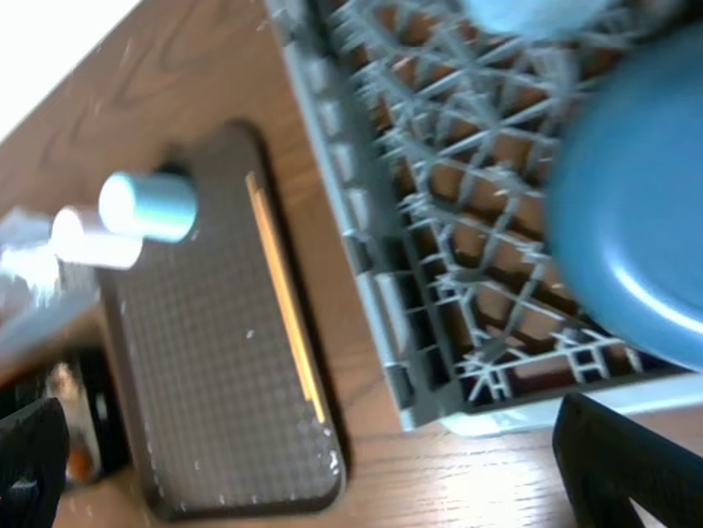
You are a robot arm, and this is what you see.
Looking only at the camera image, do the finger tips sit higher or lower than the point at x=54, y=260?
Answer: Lower.
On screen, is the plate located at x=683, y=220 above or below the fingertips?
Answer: Above.
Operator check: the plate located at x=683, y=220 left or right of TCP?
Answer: Right.
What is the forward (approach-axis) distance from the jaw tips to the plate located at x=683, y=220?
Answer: 15.1 cm.
